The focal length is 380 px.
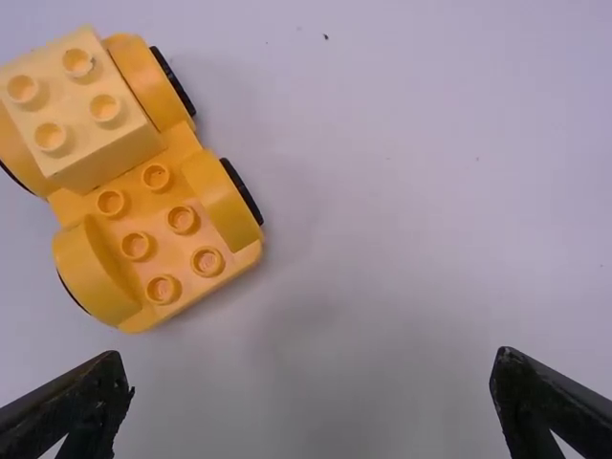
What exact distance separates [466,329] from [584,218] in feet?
0.220

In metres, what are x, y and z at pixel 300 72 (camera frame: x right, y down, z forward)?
(-0.003, -0.066, 0.152)

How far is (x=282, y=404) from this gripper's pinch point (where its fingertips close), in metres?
0.044

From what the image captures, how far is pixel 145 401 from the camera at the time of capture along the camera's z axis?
12.8 cm

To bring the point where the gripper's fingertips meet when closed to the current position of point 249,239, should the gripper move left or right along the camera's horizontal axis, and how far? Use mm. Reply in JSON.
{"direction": "left", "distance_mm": 19}

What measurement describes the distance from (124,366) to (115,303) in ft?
0.114

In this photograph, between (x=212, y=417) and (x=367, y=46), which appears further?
(x=367, y=46)

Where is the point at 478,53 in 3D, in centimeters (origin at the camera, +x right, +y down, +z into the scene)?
(7.3, -7.7, 15.8)

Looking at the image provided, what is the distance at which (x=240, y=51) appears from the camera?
0.500 feet

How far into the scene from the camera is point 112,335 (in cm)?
13.1

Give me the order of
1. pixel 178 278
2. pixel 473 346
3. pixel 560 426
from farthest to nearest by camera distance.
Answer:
pixel 473 346 → pixel 178 278 → pixel 560 426

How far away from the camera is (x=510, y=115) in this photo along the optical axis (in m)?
0.154

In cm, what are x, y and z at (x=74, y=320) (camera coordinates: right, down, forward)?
(-8.2, 3.1, 13.1)

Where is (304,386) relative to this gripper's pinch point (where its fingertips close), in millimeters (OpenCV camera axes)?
(-2, 19, 37)

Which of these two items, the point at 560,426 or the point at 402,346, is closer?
the point at 560,426

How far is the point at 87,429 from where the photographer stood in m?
0.083

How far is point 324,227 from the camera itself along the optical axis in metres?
0.142

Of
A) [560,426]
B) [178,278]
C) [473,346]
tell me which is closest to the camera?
[560,426]

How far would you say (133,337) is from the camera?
131 millimetres

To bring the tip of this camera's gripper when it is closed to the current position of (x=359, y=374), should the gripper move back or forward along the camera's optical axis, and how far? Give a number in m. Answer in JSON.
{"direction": "forward", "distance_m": 0.038}

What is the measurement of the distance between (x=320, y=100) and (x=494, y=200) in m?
0.079

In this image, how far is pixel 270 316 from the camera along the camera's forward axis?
0.443 ft

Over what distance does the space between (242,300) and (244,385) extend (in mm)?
29

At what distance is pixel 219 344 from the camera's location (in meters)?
0.132

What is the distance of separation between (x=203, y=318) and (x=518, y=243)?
0.402ft

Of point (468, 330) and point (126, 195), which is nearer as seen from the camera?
point (126, 195)
